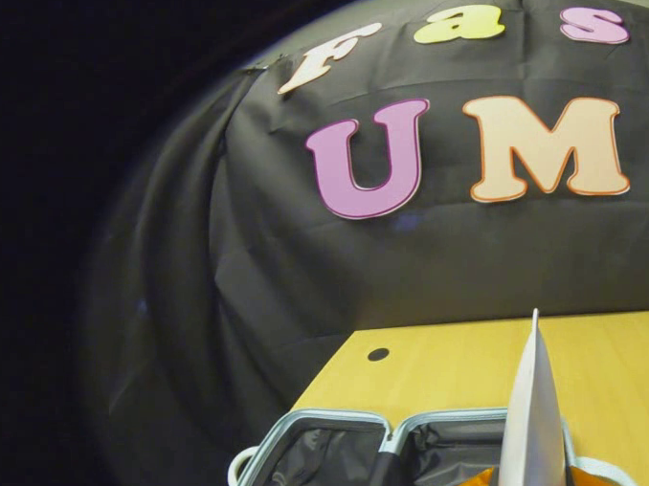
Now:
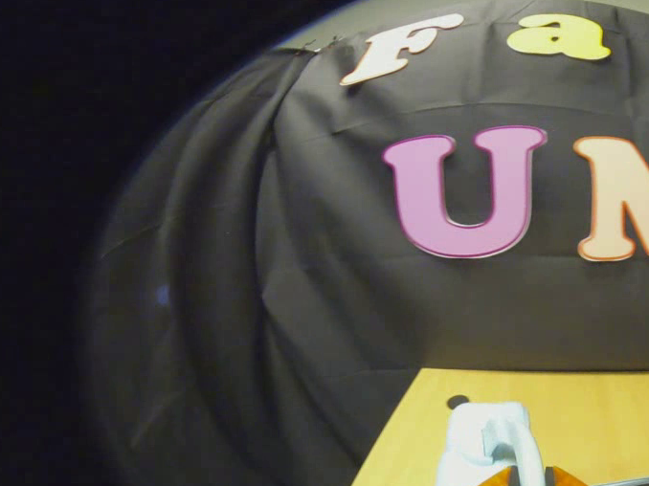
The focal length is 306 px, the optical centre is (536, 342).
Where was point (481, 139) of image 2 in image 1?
[377, 116]
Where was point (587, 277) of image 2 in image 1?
[486, 221]
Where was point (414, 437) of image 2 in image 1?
[334, 388]
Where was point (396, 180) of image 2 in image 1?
[315, 161]
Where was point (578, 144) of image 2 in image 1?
[466, 106]
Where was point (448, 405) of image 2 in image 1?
[370, 358]
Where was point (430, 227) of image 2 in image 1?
[342, 194]
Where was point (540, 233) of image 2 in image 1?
[436, 185]
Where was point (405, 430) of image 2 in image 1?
[329, 383]
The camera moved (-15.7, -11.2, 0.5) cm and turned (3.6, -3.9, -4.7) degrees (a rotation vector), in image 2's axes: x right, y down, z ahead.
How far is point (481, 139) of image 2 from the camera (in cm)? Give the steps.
In image 1: (377, 116)
Lens distortion: too large to triangulate
Depth by eye ≈ 48.4 cm
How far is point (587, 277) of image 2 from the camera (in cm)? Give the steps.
In image 1: (486, 221)
Lens distortion: too large to triangulate
Depth by eye ≈ 65.4 cm
